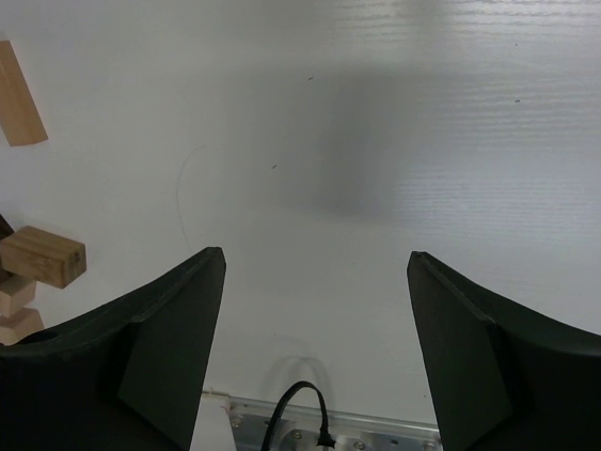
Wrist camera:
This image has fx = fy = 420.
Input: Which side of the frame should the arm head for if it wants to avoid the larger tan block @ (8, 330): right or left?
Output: right
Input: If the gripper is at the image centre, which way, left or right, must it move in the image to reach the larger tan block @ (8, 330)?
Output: left
